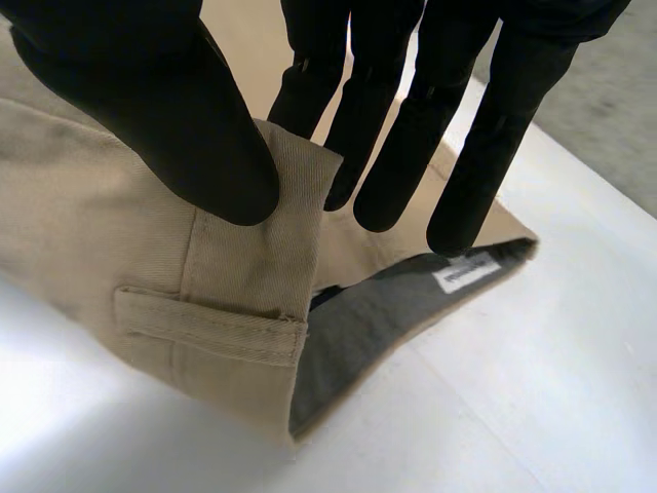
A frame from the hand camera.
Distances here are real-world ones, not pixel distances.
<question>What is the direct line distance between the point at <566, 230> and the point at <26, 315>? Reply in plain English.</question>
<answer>It comes to 444 mm.</answer>
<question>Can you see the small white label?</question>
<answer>yes</answer>
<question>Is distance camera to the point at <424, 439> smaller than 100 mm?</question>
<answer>no</answer>
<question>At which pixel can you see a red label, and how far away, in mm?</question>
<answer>No red label in view, so I can't say.</answer>
